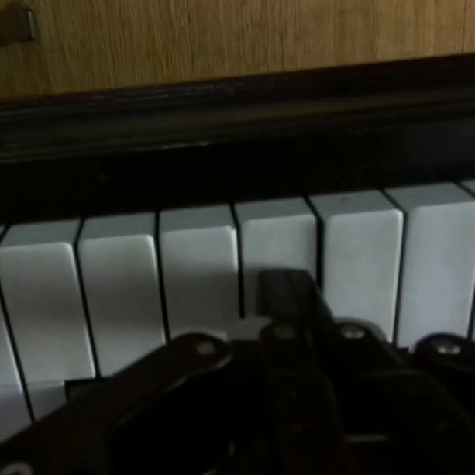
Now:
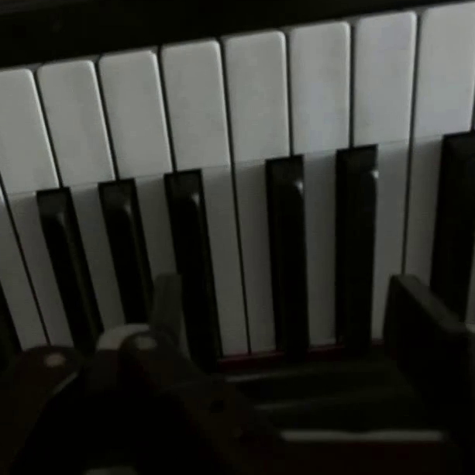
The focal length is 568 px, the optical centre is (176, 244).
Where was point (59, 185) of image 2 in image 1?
[95, 375]
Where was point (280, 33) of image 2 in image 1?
[398, 212]
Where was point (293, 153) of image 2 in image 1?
[395, 345]
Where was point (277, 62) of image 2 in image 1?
[389, 244]
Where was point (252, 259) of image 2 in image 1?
hidden
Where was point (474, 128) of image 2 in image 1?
out of view
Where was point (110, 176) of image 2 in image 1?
hidden
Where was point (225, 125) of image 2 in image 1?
hidden
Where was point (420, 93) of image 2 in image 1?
out of view
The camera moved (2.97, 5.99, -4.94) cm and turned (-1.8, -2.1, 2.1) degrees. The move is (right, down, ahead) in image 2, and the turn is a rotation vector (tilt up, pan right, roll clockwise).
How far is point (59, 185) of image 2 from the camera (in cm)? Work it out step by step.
In image 1: (95, 375)
Lens distortion: small
Corrected for the turn = (95, 375) rotated by (1.8, 2.1, -2.1) degrees = (121, 358)
Disparity in y = 358 - 185 = 173 px
Pixels from centre = 358 - 244 = 114 px
Depth = (focal length * move down - pixels from centre * move ahead) / disparity = (568 * 5.99 - 114 * (-4.94)) / 173 = (3402.32 - (-563.16)) / 173 = 3965.48 / 173 = 22.9 cm
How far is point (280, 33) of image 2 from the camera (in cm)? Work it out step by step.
In image 1: (398, 212)
Lens distortion: small
Corrected for the turn = (398, 212) rotated by (1.8, 2.1, -2.1) degrees = (421, 185)
Disparity in y = 185 - 33 = 152 px
Pixels from centre = 185 - 244 = -59 px
Depth = (focal length * move down - pixels from centre * move ahead) / disparity = (568 * 5.99 - (-59) * (-4.94)) / 152 = (3402.32 - 291.46) / 152 = 3110.86 / 152 = 20.5 cm
